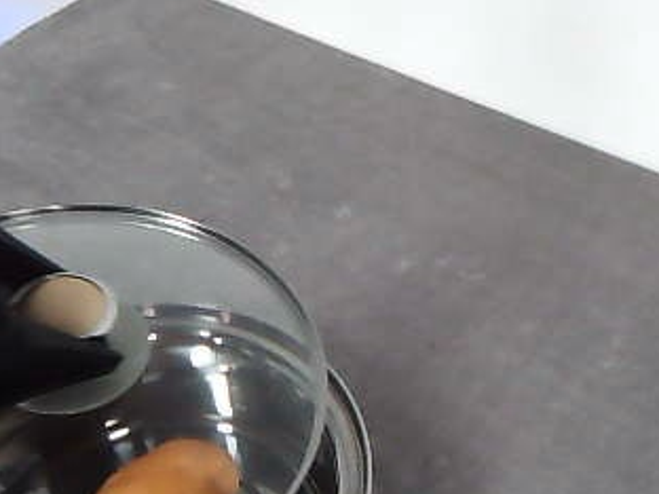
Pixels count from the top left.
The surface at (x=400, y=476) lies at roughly 63.1 cm from the camera.
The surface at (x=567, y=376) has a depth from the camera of 68.6 cm.
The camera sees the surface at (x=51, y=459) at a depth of 53.6 cm.
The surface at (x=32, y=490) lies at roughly 12.5 cm from the camera.
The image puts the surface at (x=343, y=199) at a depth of 83.0 cm.
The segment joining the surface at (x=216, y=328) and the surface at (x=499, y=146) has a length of 42.5 cm.
